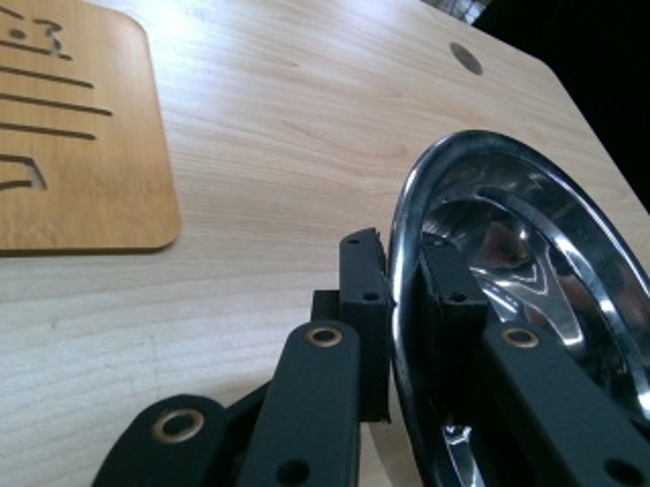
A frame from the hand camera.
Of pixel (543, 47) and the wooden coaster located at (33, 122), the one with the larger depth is pixel (543, 47).
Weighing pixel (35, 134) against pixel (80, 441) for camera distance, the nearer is pixel (80, 441).
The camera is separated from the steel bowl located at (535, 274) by 0.175 meters.
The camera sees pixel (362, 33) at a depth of 0.374 meters.
